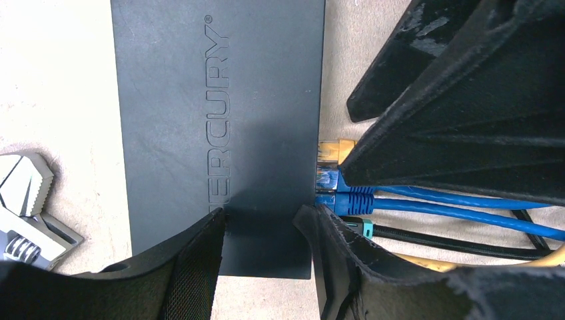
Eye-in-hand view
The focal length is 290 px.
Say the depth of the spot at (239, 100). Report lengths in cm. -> Approximately 13.8 cm.
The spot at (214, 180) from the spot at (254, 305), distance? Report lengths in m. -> Approximately 0.098 m.
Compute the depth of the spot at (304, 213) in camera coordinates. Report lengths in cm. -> Approximately 14.5 cm.
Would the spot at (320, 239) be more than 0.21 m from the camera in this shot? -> No.
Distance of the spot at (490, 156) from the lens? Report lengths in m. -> Approximately 0.096 m.
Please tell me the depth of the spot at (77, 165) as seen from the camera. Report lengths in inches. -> Approximately 6.8 in.
